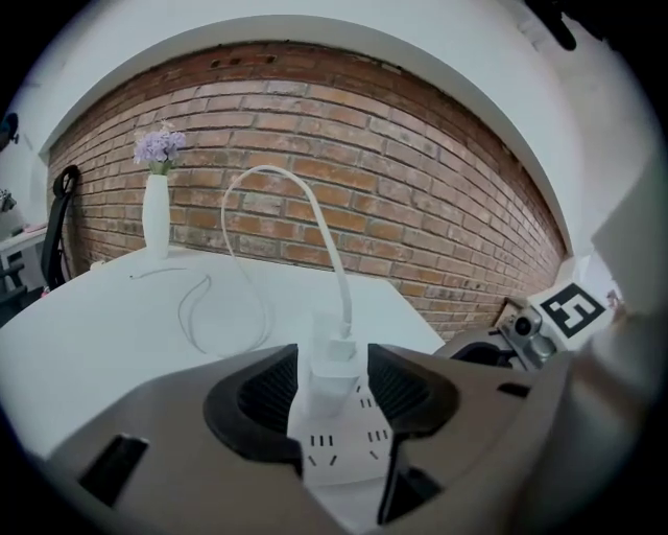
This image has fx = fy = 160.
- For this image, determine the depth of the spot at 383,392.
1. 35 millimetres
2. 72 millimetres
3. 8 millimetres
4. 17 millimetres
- 2. 72 millimetres
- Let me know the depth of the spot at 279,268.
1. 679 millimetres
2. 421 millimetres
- 2. 421 millimetres
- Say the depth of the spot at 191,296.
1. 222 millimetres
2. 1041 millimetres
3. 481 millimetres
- 1. 222 millimetres
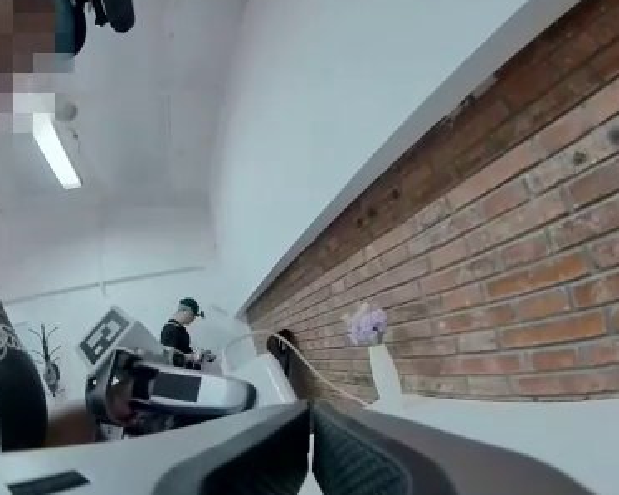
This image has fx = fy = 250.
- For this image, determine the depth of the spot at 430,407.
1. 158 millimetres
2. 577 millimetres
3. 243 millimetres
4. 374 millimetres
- 2. 577 millimetres
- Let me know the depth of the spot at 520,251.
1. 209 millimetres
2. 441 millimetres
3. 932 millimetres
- 2. 441 millimetres
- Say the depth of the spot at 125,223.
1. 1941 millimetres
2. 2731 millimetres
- 2. 2731 millimetres
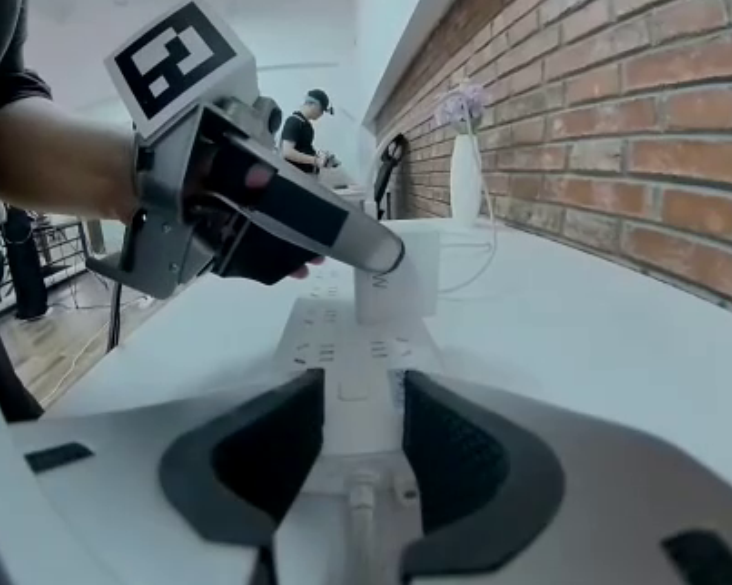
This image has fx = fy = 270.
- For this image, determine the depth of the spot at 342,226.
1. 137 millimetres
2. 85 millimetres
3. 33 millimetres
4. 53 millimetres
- 1. 137 millimetres
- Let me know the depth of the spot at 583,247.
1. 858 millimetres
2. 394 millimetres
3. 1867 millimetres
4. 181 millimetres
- 2. 394 millimetres
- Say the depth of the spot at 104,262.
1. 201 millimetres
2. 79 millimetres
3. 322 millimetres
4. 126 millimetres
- 4. 126 millimetres
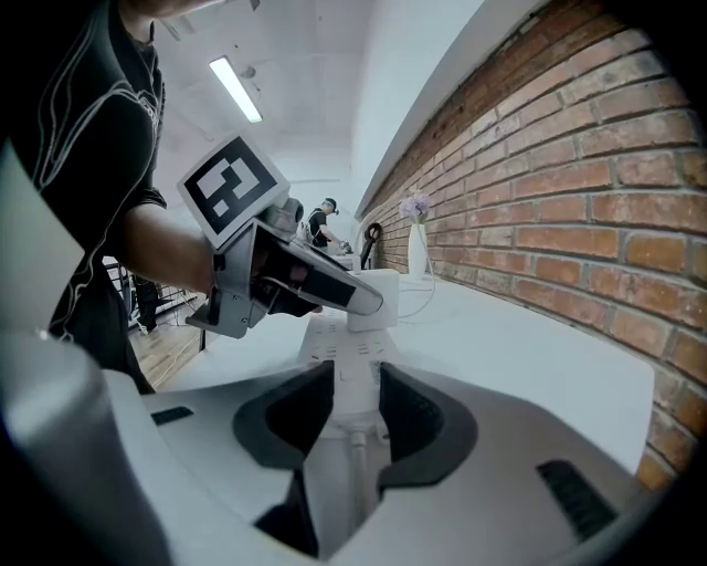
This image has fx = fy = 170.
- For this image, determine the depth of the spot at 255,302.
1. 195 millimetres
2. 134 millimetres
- 2. 134 millimetres
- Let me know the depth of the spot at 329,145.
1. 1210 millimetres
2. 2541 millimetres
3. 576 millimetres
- 2. 2541 millimetres
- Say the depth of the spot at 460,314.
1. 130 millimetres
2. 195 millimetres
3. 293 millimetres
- 3. 293 millimetres
